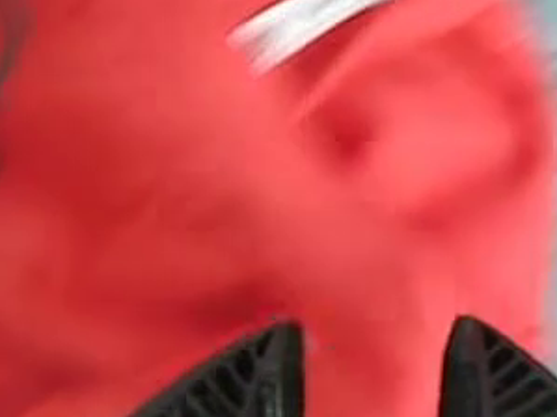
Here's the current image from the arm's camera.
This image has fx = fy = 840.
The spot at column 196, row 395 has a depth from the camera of 11.2cm.
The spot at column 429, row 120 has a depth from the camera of 14.7cm.
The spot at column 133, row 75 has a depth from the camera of 15.6cm.
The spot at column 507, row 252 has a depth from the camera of 14.7cm.
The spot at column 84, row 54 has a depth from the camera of 15.9cm.
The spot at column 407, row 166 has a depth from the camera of 14.6cm.
